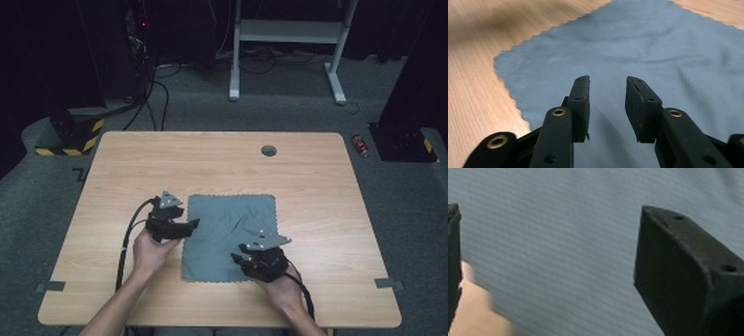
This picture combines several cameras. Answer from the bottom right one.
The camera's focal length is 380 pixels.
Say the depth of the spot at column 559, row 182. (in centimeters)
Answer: 17.3
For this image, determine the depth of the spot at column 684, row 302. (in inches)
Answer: 3.1
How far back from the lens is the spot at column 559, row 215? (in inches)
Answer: 6.5
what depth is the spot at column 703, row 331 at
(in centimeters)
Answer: 7.5
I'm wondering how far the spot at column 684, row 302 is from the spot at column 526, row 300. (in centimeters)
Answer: 8.0
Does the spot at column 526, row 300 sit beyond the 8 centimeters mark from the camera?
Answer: yes
